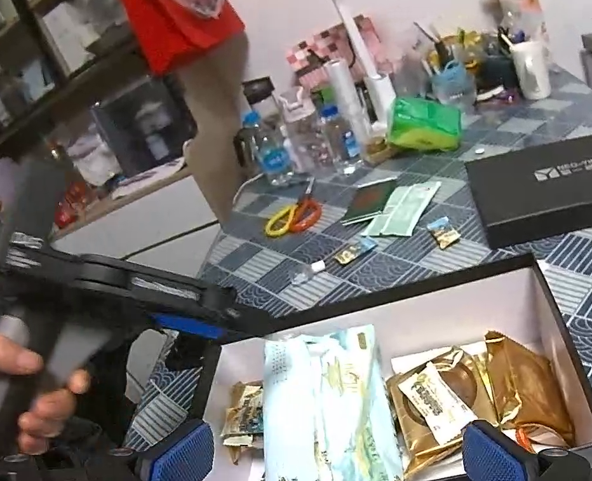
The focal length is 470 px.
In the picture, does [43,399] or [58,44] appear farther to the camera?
[58,44]

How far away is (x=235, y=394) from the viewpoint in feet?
1.50

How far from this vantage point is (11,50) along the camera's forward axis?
119.7cm

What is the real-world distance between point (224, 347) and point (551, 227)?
1.410 ft

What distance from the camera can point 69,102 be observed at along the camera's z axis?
1.40m

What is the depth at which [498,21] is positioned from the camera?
3.818 ft

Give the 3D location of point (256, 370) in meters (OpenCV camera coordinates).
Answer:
(-0.042, 0.132, 0.476)

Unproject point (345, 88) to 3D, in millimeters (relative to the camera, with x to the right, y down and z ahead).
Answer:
(98, -325, 972)

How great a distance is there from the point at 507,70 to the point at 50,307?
1.08 metres

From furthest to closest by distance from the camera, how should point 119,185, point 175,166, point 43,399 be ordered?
point 119,185, point 175,166, point 43,399

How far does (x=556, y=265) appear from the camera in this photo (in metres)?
0.51

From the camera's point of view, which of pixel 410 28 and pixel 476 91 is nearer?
pixel 476 91

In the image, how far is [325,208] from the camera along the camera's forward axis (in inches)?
34.88

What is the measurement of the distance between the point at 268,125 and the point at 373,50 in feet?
1.23

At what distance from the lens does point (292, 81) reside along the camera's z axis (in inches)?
54.14

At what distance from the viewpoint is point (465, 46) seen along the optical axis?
1.05 m

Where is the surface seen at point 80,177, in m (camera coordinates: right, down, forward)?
(-0.632, -0.201, 1.298)

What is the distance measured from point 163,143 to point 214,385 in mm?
929

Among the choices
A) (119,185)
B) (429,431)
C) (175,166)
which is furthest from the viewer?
(119,185)

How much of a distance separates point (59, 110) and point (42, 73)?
0.486 feet

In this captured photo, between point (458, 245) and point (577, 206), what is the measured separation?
172 millimetres

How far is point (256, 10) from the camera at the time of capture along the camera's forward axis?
4.145ft
